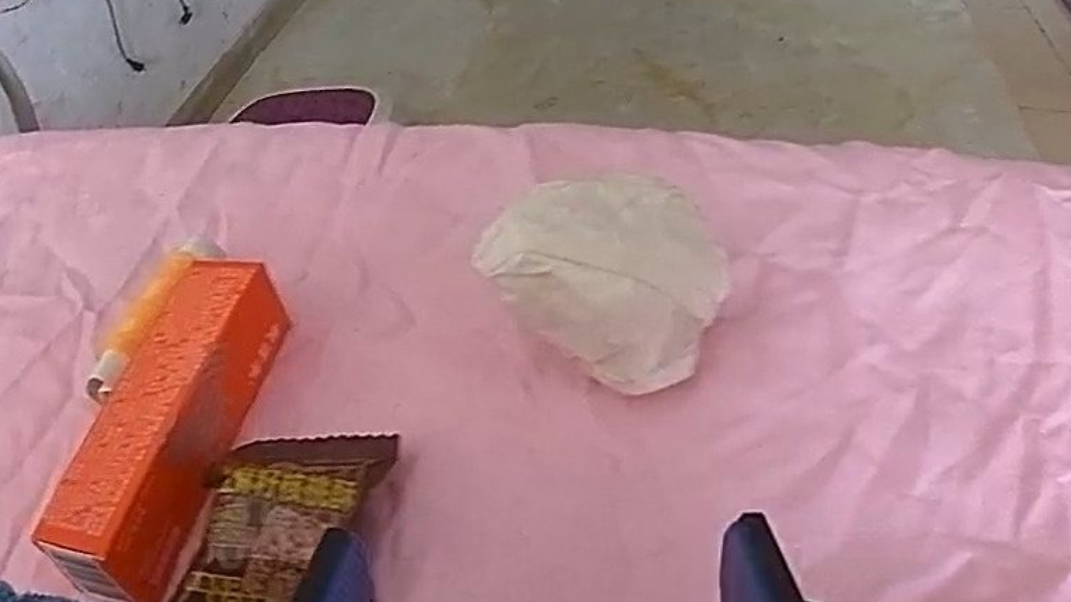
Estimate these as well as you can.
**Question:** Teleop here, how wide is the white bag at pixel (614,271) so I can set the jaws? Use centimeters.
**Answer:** approximately 5.1 cm

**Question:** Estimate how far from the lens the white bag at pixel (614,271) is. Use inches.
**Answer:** approximately 7.2 in

